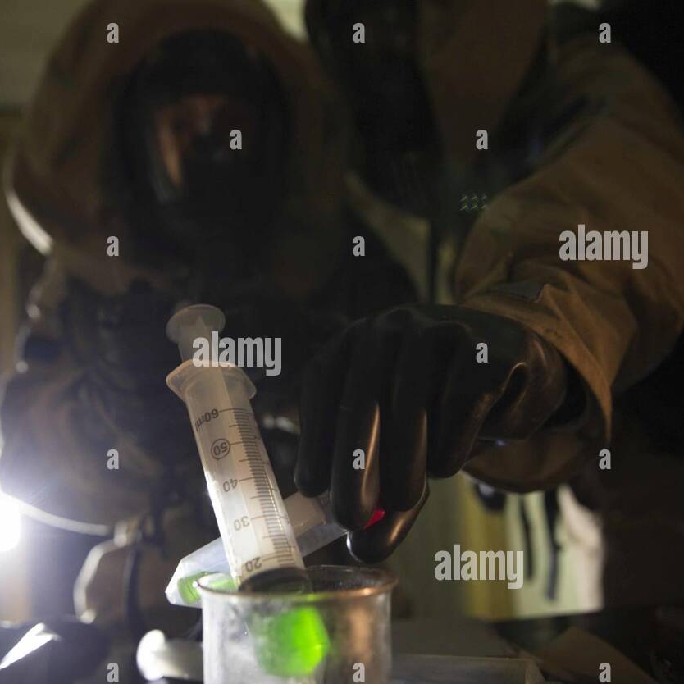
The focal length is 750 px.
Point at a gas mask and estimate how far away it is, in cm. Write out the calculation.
Pixel: (203, 152)
Endpoints: (198, 30), (214, 275)
Apparent size = sqrt((214 - 198)^2 + (275 - 30)^2) = 246 px
Actual size ≈ 24.7 cm
Depth = focal length * actual size / apparent size = 750 * 24.7 / 246 = 75.3 cm
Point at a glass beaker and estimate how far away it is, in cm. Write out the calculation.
Pixel: (299, 643)
Endpoints: (205, 654), (389, 635)
Apparent size = sqrt((389 - 205)^2 + (654 - 635)^2) = 185 px
Actual size ≈ 6.8 cm
Depth = focal length * actual size / apparent size = 750 * 6.8 / 185 = 27.6 cm
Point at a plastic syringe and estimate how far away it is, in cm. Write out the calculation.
Pixel: (230, 453)
Endpoints: (186, 307), (269, 570)
Apparent size = sqrt((269 - 186)^2 + (570 - 307)^2) = 276 px
Actual size ≈ 12.2 cm
Depth = focal length * actual size / apparent size = 750 * 12.2 / 276 = 33.2 cm
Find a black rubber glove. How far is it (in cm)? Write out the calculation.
Pixel: (415, 410)
Endpoints: (300, 489), (532, 333)
Apparent size = sqrt((532 - 300)^2 + (489 - 333)^2) = 280 px
Actual size ≈ 12.7 cm
Depth = focal length * actual size / apparent size = 750 * 12.7 / 280 = 34.0 cm
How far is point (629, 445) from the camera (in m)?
0.721
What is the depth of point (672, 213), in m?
0.524
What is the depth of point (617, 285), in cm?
47.3
